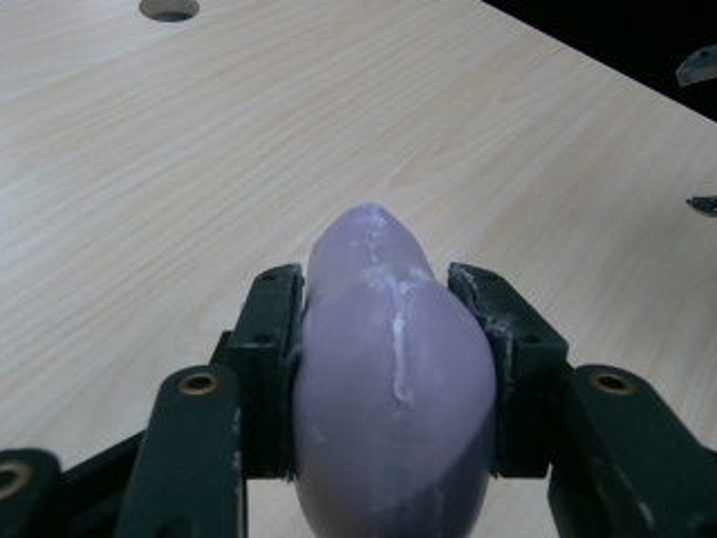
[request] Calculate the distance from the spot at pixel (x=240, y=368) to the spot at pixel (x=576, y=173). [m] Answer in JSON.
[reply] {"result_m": 0.355}
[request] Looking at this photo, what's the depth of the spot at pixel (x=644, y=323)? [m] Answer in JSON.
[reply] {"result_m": 0.296}
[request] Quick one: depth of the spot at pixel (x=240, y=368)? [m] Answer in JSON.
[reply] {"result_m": 0.074}
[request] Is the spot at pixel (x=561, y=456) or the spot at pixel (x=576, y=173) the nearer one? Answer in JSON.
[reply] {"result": "spot at pixel (x=561, y=456)"}
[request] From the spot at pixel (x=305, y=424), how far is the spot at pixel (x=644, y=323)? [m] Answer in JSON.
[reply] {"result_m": 0.286}
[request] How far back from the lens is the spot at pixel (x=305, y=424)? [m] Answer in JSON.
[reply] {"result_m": 0.072}
